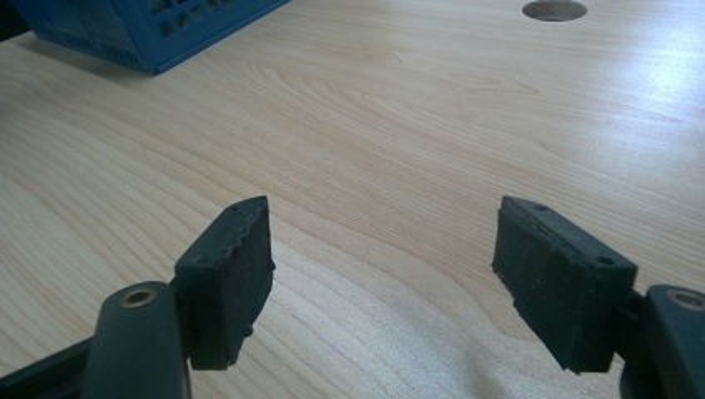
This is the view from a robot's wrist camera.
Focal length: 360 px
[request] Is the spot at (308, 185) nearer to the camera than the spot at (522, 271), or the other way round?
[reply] spot at (522, 271)
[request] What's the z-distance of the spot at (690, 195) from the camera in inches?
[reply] 6.3
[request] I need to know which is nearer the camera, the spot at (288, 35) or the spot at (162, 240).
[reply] spot at (162, 240)
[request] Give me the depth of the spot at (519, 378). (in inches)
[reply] 4.7
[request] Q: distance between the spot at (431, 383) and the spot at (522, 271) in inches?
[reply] 2.2
